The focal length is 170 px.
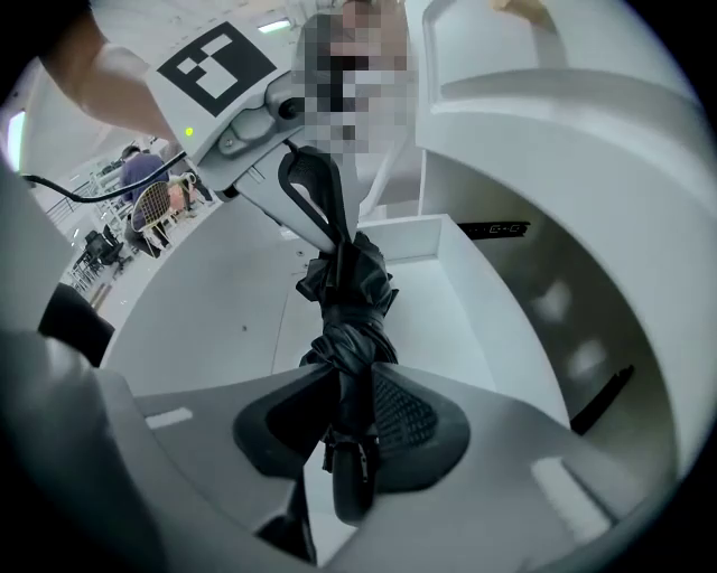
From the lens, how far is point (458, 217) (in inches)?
11.15

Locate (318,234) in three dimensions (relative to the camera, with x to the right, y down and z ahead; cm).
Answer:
(-2.9, -3.7, 13.1)

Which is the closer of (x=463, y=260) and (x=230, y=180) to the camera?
(x=230, y=180)

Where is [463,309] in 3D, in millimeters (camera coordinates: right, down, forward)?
(166, 44, 235)

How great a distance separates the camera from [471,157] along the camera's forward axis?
12.1 cm

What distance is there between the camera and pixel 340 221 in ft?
0.453

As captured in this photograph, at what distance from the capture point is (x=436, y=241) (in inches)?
11.65

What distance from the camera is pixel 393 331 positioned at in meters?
0.234

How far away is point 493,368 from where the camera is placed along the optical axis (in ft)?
0.536

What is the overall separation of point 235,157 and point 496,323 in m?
0.299

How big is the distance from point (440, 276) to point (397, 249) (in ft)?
0.308

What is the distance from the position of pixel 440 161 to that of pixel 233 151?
0.268m

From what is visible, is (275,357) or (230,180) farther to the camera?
(275,357)

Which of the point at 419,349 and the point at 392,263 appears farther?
the point at 392,263

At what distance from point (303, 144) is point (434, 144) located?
16.6cm

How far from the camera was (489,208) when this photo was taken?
0.270 m

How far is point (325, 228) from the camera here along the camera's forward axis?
13.5cm

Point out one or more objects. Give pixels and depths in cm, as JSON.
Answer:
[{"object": "umbrella", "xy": [353, 297], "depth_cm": 13.6}]
